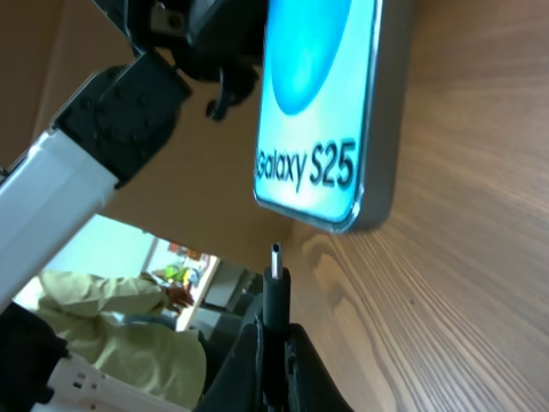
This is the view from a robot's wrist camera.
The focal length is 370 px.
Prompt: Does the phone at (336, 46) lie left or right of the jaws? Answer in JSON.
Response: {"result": "right"}

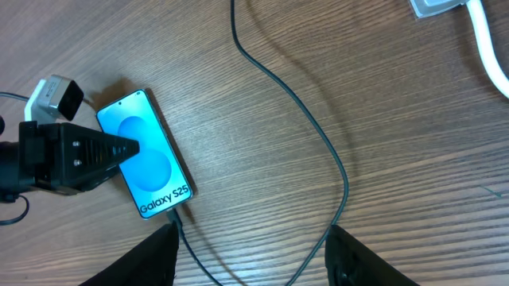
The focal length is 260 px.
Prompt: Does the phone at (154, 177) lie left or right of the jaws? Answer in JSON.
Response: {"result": "left"}

